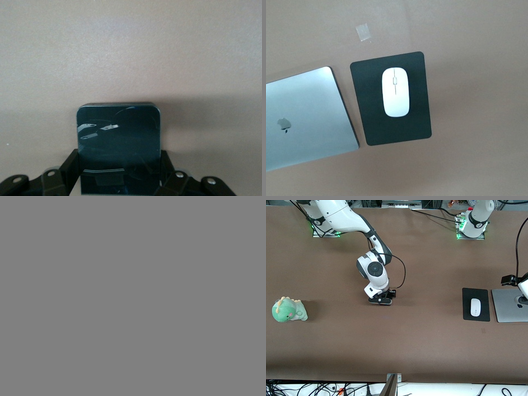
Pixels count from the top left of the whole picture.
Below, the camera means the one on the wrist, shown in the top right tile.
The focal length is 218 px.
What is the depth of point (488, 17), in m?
0.433
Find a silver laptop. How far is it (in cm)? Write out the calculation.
Pixel: (286, 119)
Endpoints: (272, 83), (295, 164)
Size in the image = √((295 − 272)² + (164 − 83)²) = 84 px
Physical size ≈ 21.2 cm
Depth = focal length × physical size / size in the image = 218 × 21.2 / 84 = 55.0 cm
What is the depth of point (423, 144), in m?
0.542
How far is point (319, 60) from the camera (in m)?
0.471
